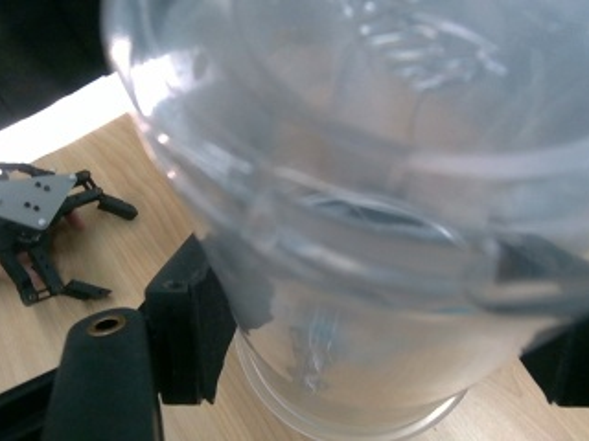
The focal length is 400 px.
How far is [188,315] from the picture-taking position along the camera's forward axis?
7.0cm

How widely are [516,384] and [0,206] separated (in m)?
0.467

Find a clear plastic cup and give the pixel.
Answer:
[416,212]

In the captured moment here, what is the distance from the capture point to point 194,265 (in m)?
0.078

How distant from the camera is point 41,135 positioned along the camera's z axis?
1086 mm

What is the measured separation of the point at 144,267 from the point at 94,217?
102 millimetres

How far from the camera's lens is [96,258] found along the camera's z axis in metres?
0.469

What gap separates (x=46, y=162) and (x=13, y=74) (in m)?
0.879

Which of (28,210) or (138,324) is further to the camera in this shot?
(28,210)

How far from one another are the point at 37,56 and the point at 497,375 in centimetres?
142.2

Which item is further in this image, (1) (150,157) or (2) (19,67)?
(2) (19,67)

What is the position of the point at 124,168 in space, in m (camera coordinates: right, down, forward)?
(-0.218, -0.068, 0.534)

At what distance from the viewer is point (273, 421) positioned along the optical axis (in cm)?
35.6

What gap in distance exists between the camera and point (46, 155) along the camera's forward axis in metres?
0.563

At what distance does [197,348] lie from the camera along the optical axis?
71 mm

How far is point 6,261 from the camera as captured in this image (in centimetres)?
39.2

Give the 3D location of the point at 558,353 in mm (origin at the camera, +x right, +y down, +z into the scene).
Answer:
(50, 25, 71)

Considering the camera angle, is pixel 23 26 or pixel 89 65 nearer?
pixel 23 26
